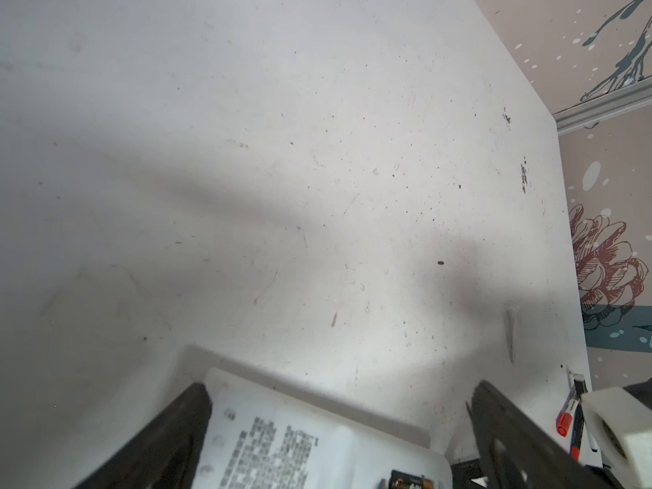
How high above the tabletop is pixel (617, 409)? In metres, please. 0.107 m
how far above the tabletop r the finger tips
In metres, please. 0.056 m
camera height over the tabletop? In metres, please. 0.134 m
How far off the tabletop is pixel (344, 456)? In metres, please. 0.017 m
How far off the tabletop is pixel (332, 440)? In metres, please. 0.018 m
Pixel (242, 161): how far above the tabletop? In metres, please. 0.000 m
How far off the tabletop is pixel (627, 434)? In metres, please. 0.110 m
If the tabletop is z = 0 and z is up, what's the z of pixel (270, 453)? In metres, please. 0.017 m
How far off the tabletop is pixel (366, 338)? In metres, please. 0.000 m
